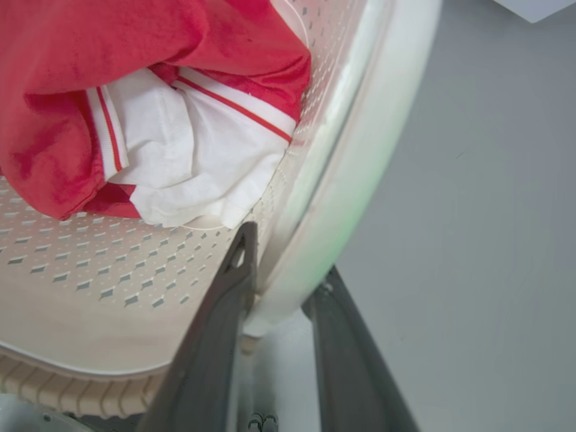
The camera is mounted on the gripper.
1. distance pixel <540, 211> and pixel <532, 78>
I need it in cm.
20.3
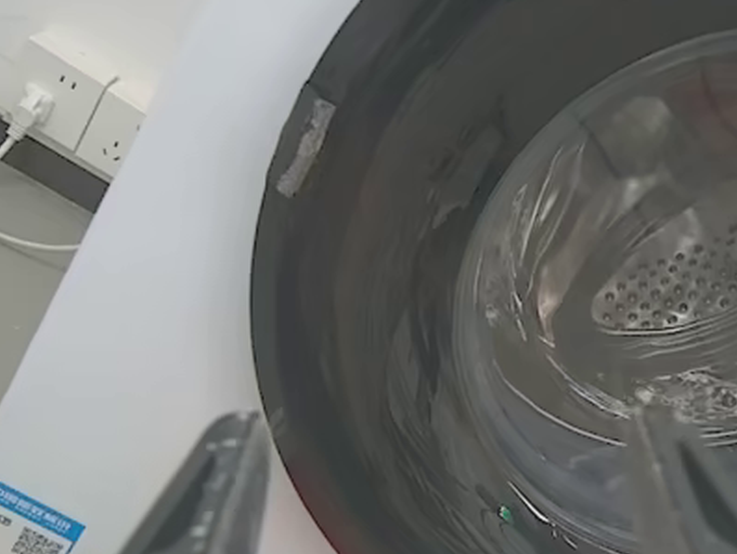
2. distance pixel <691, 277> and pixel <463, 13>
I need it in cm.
20.3
